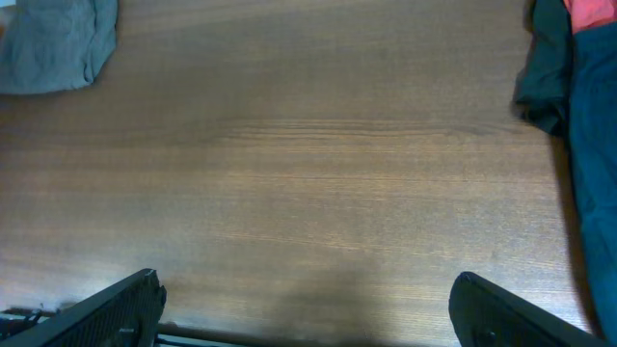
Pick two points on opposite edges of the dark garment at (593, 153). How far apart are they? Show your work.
True size: about 35.7 cm
Endpoints: (593, 29), (593, 298)
Apparent size = 298 - 29 = 269 px
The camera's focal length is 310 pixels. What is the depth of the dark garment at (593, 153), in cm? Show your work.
Distance = focal length * true size / apparent size = 310 * 35.7 / 269 = 41.1 cm
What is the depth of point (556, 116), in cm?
43.0
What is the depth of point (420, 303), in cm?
42.6
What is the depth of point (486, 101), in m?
0.483
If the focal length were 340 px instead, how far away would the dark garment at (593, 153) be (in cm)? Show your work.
Distance = focal length * true size / apparent size = 340 * 35.7 / 269 = 45.1 cm
